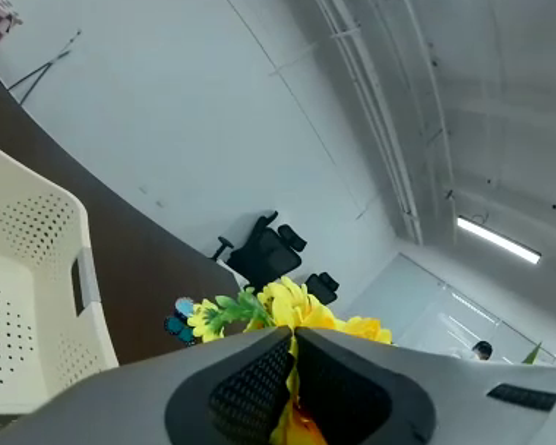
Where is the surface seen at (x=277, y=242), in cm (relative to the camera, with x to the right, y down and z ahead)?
(-0.9, 19.4, 215.9)

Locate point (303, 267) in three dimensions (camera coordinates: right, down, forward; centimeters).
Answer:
(36.7, 65.4, 317.2)

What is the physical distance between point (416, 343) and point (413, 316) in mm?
429

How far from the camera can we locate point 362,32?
1.86m

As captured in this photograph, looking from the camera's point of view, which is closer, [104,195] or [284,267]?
[104,195]

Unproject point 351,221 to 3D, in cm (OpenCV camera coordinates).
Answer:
(111.9, -0.6, 323.6)

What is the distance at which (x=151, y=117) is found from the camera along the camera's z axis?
1.69m

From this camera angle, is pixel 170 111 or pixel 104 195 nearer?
pixel 104 195

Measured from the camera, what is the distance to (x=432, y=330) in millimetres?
2798

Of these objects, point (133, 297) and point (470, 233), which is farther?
point (470, 233)

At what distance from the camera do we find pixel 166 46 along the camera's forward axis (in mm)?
1459

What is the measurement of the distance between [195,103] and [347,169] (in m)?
1.99

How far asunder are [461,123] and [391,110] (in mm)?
996

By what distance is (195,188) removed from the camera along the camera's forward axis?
211.7 cm

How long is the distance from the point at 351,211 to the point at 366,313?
1874mm

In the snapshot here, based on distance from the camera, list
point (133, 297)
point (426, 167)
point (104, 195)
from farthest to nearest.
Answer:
point (426, 167) > point (104, 195) > point (133, 297)

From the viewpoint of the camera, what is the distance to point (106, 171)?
1704mm

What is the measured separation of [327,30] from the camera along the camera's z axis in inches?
73.93

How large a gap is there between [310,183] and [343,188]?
0.55 metres

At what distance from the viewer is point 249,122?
205.1cm

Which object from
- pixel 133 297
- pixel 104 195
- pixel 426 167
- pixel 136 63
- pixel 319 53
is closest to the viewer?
pixel 133 297

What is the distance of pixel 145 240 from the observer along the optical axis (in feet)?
1.90

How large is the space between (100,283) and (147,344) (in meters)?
0.14
